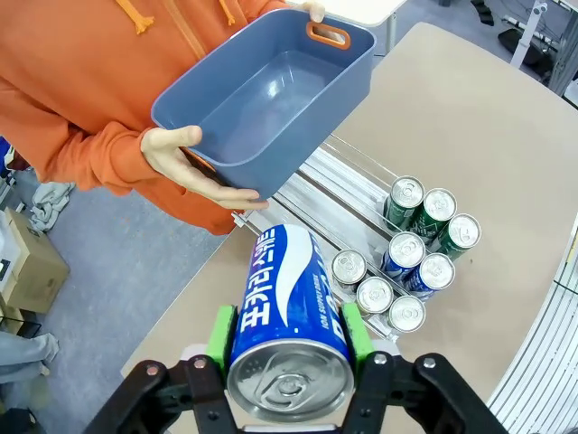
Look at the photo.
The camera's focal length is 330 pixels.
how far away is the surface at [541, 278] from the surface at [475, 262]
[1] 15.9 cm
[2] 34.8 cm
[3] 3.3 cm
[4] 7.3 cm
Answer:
[1]
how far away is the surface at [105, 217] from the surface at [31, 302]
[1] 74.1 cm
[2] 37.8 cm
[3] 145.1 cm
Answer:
[1]
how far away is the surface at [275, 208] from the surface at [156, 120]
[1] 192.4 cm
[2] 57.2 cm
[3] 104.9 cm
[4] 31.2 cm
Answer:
[4]
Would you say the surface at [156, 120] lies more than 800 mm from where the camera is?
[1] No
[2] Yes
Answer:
[1]
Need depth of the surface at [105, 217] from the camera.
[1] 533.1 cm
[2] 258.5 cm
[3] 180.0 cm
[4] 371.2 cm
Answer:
[3]
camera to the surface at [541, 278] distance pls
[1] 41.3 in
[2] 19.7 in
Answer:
[2]
